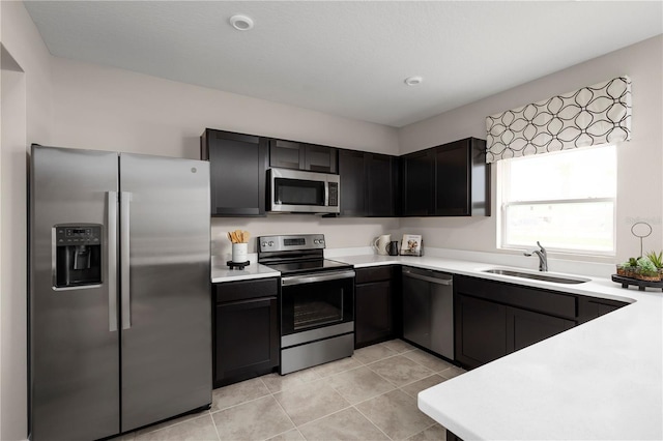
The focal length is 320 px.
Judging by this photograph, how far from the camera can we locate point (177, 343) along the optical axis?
6.98ft

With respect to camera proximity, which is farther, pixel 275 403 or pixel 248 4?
pixel 275 403

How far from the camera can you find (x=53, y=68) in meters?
2.46

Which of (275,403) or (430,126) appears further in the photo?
(430,126)

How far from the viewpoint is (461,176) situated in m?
3.18

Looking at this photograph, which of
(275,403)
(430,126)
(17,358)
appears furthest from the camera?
(430,126)

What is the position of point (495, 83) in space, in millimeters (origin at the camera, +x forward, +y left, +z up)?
(2926, -1511, 1263)

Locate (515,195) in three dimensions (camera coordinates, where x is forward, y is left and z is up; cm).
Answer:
(313, -181, 25)

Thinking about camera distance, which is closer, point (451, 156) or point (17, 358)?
point (17, 358)

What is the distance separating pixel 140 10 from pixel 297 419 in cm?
277

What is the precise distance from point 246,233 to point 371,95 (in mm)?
1854

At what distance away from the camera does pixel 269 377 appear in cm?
269

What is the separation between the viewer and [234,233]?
2811 millimetres

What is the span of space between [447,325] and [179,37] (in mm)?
3155

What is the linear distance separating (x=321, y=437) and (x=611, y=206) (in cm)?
271

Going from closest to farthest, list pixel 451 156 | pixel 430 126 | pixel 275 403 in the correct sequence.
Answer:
pixel 275 403 < pixel 451 156 < pixel 430 126

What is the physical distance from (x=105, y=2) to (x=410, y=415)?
3218mm

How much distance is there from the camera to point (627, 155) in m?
2.33

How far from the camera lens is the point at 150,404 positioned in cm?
205

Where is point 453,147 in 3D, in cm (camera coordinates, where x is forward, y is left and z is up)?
(326, -125, 75)

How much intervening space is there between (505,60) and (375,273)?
2.18 m

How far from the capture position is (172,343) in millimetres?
2113

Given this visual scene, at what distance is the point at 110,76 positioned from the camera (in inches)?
104
